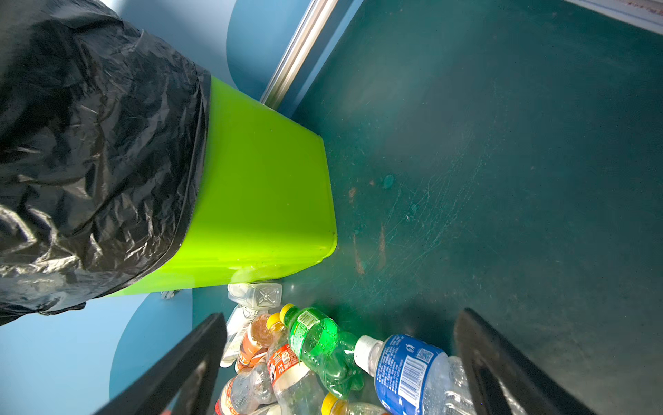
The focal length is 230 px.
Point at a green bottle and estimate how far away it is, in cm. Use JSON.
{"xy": [320, 344], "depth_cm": 29.3}
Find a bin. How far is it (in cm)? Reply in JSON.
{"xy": [258, 187], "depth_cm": 31.5}
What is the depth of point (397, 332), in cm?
27.8
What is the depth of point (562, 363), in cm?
17.8
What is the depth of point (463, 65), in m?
0.281
